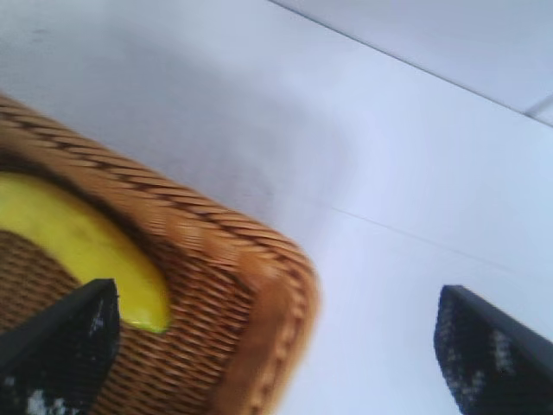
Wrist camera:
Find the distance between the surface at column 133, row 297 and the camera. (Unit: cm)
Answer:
25.7 cm
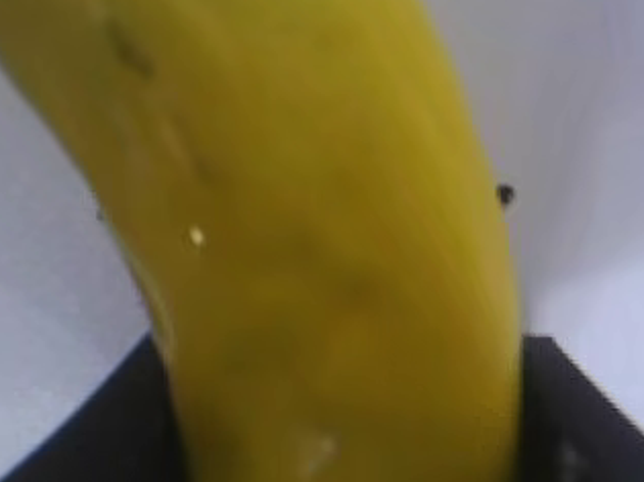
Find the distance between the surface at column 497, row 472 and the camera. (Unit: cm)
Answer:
10.3 cm
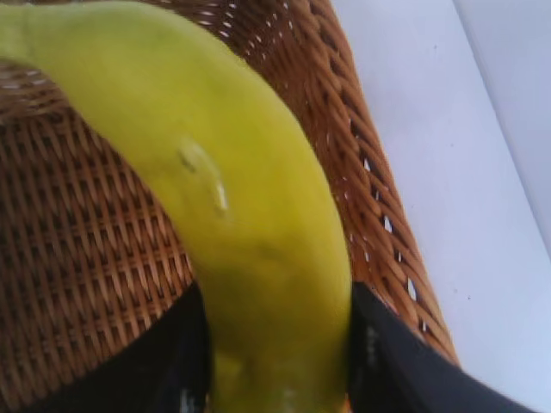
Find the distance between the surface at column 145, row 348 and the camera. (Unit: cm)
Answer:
8.3 cm
